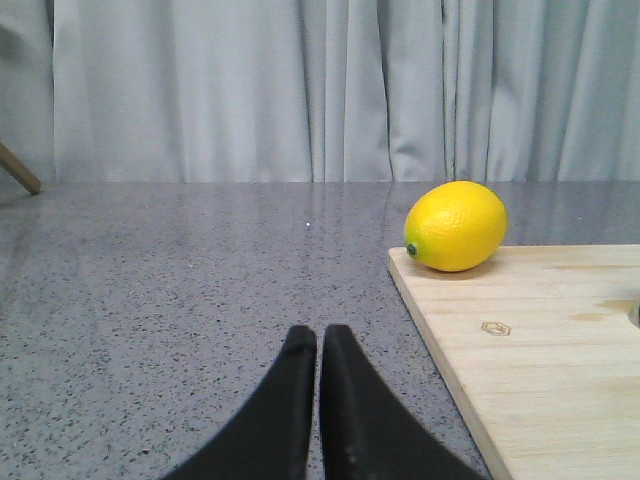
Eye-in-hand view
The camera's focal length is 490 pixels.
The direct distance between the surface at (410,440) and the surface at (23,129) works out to 765 mm.
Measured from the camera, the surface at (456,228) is 354 mm away.
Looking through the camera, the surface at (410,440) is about 71 mm away.
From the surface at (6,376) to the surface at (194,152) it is 479 mm.
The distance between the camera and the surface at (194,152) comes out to 725 mm.
